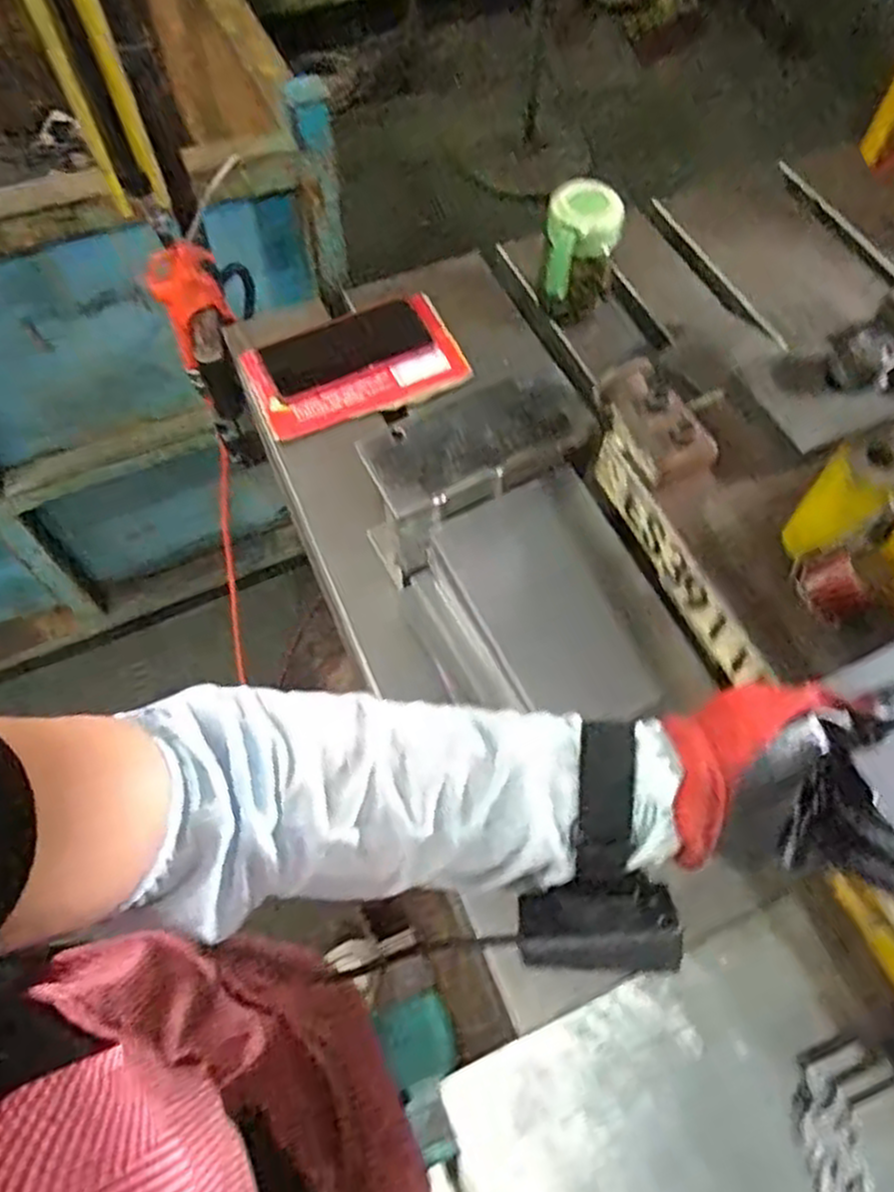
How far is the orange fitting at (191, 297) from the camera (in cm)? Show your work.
Opposite edges: (148, 259), (198, 368)
Real size: about 12.1 cm
Size in pixels = sqrt((198 - 148)^2 + (368 - 259)^2) = 120 px
Focal length: about 770 px
Depth = focal length * real size / size in pixels = 770 * 12.1 / 120 = 77.6 cm
